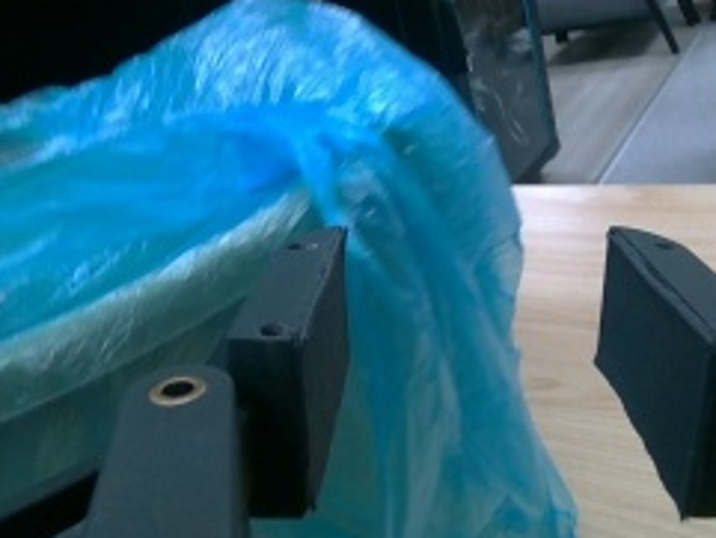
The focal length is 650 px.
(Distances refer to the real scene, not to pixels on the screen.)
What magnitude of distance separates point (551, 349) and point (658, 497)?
11.7cm

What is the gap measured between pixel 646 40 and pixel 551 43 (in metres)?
0.649

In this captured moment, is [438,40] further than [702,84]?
No

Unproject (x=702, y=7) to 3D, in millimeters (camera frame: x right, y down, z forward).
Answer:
(2047, -1555, 3571)

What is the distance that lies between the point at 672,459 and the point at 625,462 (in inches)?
8.95

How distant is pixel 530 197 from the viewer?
553mm

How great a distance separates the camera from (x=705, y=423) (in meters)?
0.078

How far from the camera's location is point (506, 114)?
1829mm

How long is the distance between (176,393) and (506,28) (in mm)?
1907

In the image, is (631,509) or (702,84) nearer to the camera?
(631,509)

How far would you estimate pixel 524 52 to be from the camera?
6.216 feet

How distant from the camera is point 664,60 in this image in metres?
2.929

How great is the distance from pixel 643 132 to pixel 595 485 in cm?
226.9

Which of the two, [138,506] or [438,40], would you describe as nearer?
[138,506]

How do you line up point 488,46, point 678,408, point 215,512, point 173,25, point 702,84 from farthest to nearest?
point 702,84
point 488,46
point 173,25
point 678,408
point 215,512

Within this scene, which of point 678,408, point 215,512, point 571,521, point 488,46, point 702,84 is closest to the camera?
point 215,512

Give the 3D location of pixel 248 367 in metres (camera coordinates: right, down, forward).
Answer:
(-0.013, 0.012, 0.080)

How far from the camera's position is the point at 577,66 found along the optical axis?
3212 millimetres

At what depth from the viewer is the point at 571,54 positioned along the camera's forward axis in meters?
3.468

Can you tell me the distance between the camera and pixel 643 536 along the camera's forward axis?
10.09 inches

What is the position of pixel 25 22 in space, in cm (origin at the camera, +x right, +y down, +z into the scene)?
(-58.9, -44.1, 119.0)

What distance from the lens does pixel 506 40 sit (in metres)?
1.796
